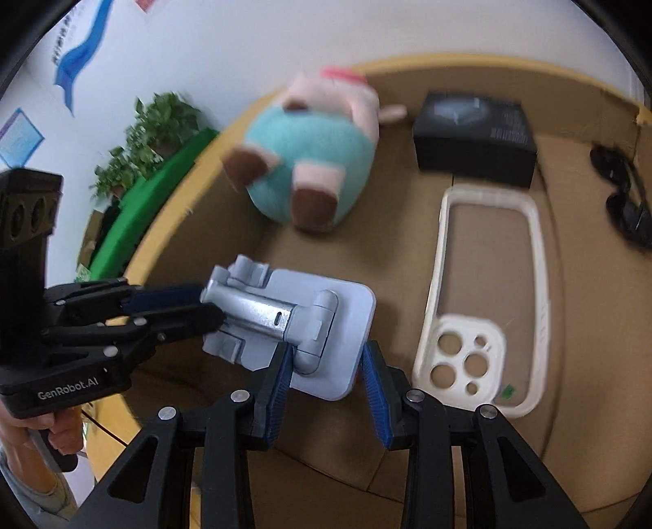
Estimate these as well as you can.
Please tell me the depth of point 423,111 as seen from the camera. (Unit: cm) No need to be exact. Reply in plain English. Measured from the camera, point 423,111 is 16 cm away.
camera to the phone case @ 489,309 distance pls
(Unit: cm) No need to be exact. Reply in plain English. The camera is separated from the phone case @ 489,309 by 12 cm.
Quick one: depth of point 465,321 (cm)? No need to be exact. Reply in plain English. The depth of point 465,321 is 13 cm.
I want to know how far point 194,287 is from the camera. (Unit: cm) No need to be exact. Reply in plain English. The camera depth at point 194,287 is 15 cm.
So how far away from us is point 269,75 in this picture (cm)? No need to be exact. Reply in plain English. Along the camera's viewing axis, point 269,75 is 62 cm out.
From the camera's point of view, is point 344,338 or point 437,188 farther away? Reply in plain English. Of point 437,188 and point 344,338, the one with the larger depth is point 437,188.
